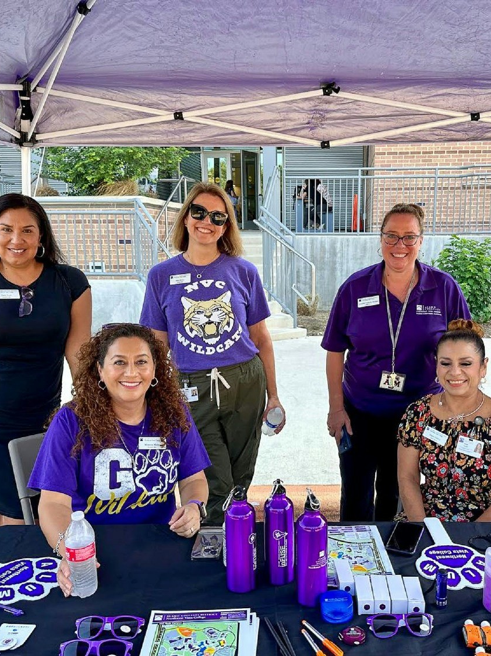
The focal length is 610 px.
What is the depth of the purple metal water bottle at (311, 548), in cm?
159.5
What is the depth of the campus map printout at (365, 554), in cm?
187.5
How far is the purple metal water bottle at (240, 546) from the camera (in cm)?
165.0
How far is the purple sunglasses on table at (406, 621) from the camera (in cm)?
153.8
